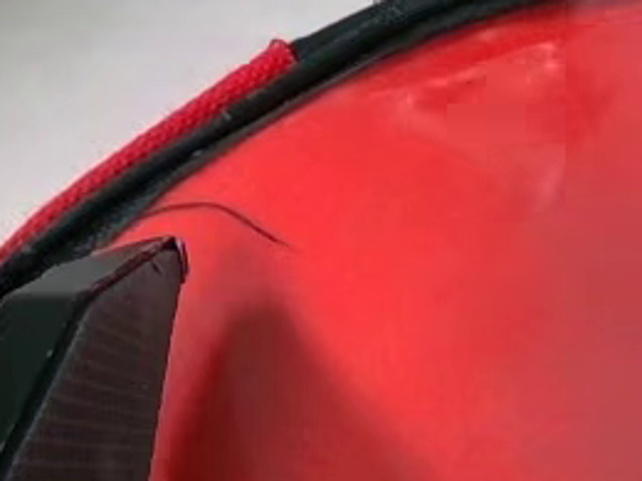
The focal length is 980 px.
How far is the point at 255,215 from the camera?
11.9 centimetres

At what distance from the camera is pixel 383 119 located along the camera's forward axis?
12.3 centimetres

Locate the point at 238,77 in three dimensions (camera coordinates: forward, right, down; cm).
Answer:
(13.4, -1.1, -2.2)

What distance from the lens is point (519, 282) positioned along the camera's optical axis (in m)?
0.109

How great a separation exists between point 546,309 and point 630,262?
1.1 cm

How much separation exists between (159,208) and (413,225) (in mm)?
32

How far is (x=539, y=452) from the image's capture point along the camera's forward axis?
0.329ft

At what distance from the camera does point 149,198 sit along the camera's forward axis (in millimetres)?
125

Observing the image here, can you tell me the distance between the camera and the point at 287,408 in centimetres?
10.6

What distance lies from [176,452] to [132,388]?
0.062ft

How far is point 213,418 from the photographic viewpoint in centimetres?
10.7

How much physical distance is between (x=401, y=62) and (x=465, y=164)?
19mm

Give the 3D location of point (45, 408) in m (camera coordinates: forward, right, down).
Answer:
(0.070, -0.019, 0.012)

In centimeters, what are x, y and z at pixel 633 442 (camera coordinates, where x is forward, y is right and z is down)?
(9.9, 3.2, 2.1)

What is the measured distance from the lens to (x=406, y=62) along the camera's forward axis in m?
0.128

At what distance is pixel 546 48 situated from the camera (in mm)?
124
